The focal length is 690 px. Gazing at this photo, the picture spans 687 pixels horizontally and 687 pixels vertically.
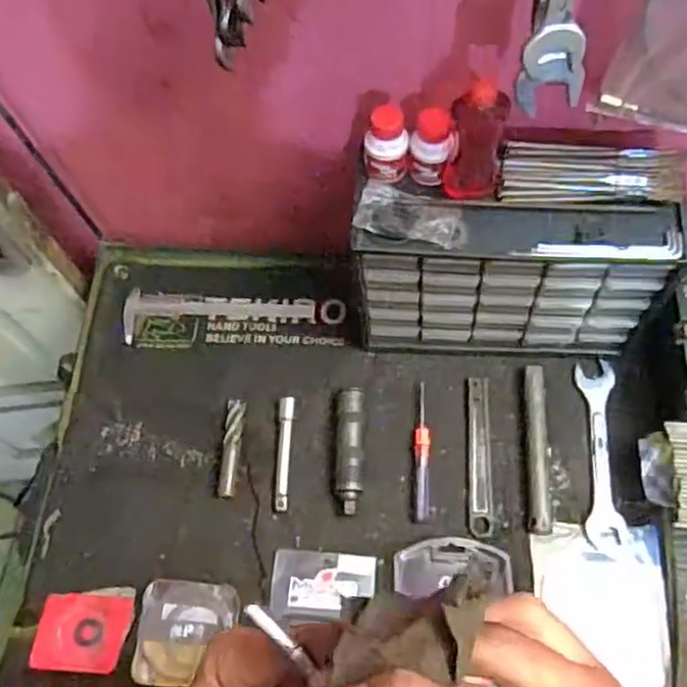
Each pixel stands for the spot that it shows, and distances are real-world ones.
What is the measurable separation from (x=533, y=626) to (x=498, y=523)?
458 mm

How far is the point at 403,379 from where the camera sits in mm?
765

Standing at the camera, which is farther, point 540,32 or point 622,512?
point 622,512

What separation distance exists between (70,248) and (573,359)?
62.8 centimetres

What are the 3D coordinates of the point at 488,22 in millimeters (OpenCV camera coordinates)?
(120, -266, 568)

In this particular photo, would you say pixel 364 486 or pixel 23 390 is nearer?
pixel 364 486

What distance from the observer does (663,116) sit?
1.699 feet

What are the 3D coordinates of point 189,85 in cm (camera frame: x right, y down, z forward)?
(-17.4, -29.3, 78.9)

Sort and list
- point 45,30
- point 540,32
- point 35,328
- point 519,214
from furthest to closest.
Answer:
point 35,328 > point 45,30 > point 519,214 > point 540,32

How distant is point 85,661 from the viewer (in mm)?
668

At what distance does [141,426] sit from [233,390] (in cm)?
11.2

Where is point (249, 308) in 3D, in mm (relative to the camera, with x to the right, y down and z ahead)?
(-111, -41, 819)

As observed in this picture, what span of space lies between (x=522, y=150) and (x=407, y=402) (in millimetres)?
290

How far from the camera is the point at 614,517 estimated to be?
0.691 metres

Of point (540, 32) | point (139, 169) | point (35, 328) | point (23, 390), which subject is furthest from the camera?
point (23, 390)

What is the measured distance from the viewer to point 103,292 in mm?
842

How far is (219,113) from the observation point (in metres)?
0.822

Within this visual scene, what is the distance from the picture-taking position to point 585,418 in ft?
2.408

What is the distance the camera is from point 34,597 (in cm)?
69.3

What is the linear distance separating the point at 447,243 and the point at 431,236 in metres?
0.016

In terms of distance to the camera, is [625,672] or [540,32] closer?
[540,32]

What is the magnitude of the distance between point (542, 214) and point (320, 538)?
1.272 ft

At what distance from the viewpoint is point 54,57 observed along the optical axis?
0.703m
